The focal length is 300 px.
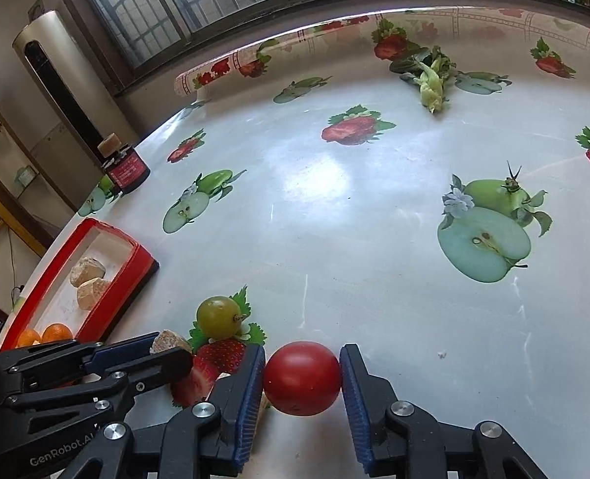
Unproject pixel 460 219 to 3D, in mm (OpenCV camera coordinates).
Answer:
(105, -15, 171)

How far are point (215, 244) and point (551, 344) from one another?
0.239 meters

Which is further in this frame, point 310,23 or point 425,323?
point 310,23

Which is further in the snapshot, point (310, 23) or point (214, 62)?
point (310, 23)

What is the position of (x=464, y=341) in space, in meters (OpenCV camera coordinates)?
(0.082, 0.047, 0.124)

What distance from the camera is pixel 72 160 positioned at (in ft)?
5.512

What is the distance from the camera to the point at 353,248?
18.6cm

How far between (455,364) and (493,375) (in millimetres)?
20

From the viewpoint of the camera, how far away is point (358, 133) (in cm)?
27.8

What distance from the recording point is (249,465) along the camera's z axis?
117 mm

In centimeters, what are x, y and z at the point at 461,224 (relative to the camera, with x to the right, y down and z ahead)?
(10.3, -1.2, 16.8)

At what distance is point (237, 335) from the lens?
0.173 m

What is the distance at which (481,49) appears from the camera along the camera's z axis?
33.1 centimetres

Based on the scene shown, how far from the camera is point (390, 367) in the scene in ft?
0.424

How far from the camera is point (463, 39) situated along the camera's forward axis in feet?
1.129

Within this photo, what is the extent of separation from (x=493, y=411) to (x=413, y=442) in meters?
0.076

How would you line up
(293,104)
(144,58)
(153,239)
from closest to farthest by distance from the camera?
(153,239)
(293,104)
(144,58)

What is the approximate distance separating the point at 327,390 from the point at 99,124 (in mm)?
2069

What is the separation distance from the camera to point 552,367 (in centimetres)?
9.4

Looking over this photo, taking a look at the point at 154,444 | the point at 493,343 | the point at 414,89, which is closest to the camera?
the point at 154,444

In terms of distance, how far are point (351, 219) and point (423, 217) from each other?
0.160 ft

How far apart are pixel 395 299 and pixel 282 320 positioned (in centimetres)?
6.5

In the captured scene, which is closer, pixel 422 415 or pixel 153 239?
pixel 422 415
